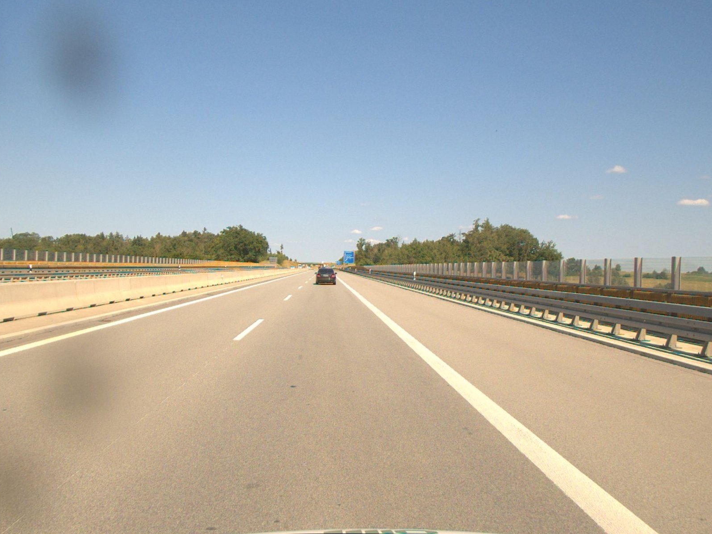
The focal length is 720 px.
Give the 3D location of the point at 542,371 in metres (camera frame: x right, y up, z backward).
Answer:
(2.81, -1.50, -10.89)

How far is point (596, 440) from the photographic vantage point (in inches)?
259

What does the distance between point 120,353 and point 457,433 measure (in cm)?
787

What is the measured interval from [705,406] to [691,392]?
3.18ft

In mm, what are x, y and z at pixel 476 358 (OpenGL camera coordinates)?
(2050, -1485, -12285)

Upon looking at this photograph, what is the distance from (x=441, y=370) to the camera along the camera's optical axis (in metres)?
10.9

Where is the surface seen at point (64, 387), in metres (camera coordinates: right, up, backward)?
(-3.74, -1.47, -9.15)

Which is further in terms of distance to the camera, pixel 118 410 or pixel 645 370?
pixel 645 370

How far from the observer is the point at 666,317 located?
1368cm

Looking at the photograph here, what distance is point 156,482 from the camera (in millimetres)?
5232

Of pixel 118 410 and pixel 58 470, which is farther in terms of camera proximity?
pixel 118 410

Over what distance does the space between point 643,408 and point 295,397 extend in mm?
3945

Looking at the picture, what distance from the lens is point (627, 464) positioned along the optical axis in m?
5.72

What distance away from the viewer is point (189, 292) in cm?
3603

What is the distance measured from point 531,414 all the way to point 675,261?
34.5 feet

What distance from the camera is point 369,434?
6.76m

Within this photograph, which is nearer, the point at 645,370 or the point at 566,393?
the point at 566,393

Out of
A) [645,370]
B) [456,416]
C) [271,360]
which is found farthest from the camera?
[271,360]

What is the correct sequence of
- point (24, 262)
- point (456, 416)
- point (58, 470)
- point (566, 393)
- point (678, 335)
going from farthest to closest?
point (24, 262), point (678, 335), point (566, 393), point (456, 416), point (58, 470)

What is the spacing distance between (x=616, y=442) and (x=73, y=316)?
16.2m

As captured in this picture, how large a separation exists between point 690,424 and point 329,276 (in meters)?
52.9

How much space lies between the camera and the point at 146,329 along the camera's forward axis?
689 inches

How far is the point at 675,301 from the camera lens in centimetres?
1629
